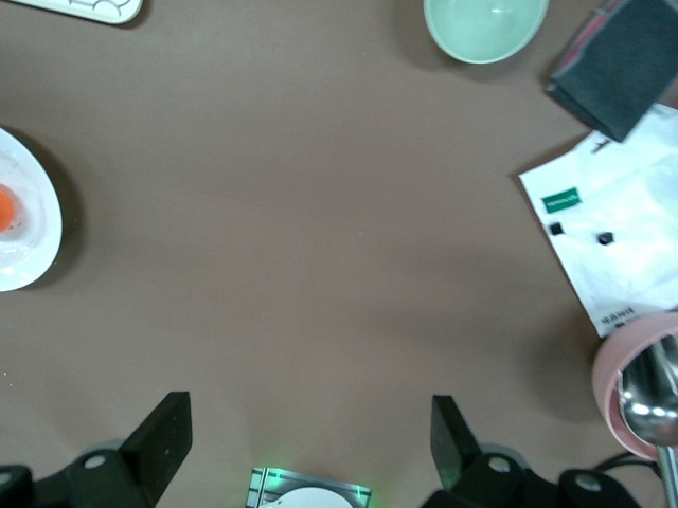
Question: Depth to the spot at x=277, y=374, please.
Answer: 0.602 m.

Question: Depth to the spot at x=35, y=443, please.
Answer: 0.654 m.

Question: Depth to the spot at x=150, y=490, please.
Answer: 0.118 m.

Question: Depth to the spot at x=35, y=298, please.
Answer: 0.577 m.

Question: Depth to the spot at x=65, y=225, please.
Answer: 0.543 m.

